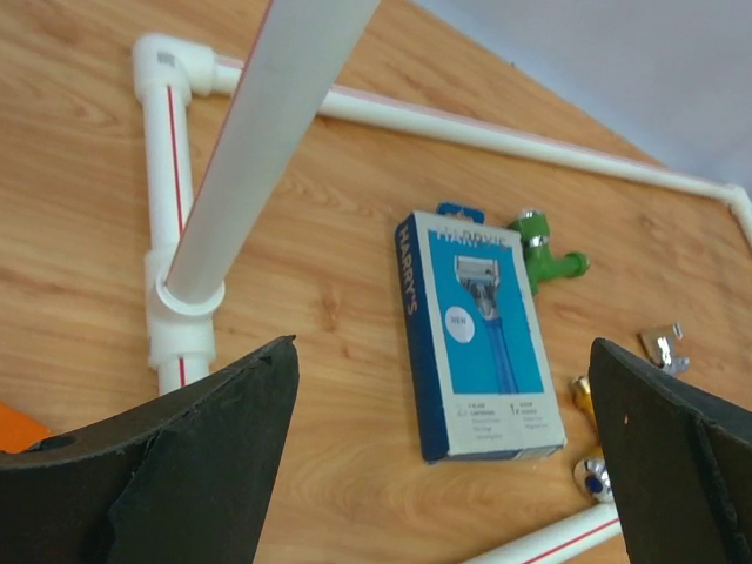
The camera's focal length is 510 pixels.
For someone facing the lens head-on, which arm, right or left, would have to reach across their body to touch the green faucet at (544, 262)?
Right

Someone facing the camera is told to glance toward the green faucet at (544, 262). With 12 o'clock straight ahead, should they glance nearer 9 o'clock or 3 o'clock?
9 o'clock

